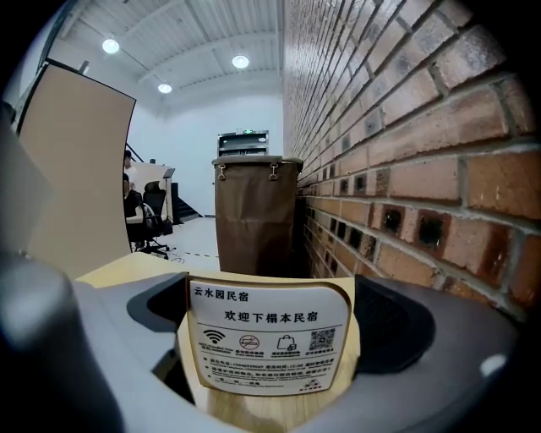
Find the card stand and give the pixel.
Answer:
(268, 338)

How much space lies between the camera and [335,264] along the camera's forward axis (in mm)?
346

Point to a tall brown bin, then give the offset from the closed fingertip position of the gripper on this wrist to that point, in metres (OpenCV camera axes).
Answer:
[254, 211], offset (-0.055, -0.062, 0.408)

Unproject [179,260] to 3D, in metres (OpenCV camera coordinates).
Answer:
(-1.235, 0.648, 1.484)

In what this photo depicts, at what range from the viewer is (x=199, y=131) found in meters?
3.86

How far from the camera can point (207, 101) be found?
3621mm

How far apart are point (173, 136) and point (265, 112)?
365.8 cm

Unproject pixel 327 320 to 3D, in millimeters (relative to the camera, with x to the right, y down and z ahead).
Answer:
(37, 69, 63)

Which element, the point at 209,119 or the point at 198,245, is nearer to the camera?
the point at 198,245

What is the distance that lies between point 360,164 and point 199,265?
1.78m

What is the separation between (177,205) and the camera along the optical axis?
3155mm

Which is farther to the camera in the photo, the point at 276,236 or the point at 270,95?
the point at 270,95

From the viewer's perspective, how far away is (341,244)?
0.32 meters

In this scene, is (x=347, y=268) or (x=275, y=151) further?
(x=275, y=151)

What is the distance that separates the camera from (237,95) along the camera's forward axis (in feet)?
11.78

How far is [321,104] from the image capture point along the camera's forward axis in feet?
1.38

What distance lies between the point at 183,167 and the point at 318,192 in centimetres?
520.0

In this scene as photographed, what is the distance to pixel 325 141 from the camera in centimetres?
43.9

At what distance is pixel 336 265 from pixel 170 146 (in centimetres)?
614.0
